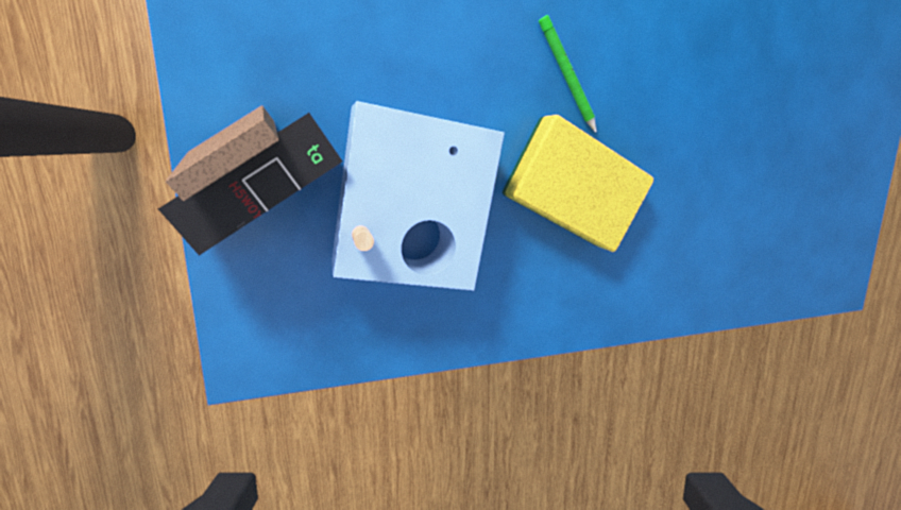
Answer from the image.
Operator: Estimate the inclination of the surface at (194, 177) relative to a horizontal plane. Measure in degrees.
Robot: 10
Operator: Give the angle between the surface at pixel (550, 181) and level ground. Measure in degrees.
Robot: 0
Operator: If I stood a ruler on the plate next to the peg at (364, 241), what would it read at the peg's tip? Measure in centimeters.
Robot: 2.2
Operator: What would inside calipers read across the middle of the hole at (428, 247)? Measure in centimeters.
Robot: 4.0
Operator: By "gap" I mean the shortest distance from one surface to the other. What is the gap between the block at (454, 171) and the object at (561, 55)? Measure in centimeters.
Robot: 8.0
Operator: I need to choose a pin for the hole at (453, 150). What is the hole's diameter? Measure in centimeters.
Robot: 0.6
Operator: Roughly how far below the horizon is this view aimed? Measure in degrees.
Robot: 69
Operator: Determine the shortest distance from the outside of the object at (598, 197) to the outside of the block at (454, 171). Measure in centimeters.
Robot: 2.5
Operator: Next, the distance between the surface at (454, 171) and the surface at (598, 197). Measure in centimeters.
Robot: 13.1
